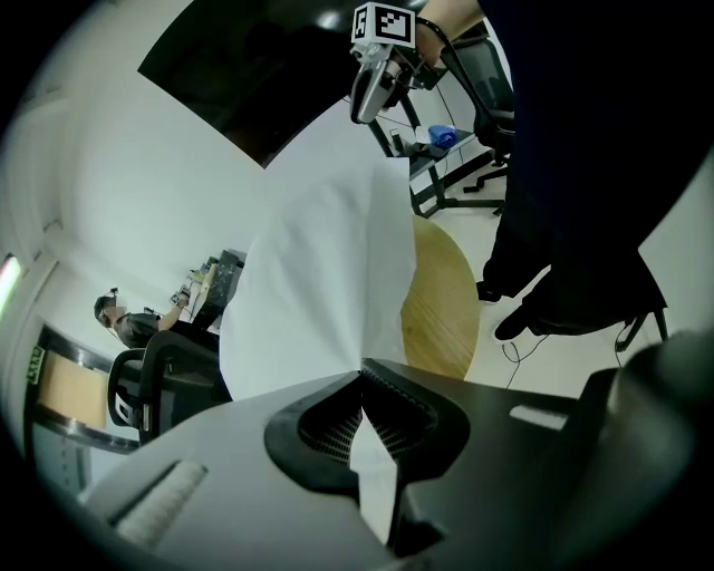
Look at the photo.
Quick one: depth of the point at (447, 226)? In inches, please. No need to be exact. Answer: 42in, roughly.
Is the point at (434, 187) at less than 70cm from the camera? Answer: nope
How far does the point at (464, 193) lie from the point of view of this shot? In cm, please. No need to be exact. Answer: The depth is 113cm.
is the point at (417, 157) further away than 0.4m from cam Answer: yep
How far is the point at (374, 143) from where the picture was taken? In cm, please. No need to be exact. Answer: Its depth is about 90cm.
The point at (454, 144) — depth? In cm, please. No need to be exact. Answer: Its depth is about 56cm.
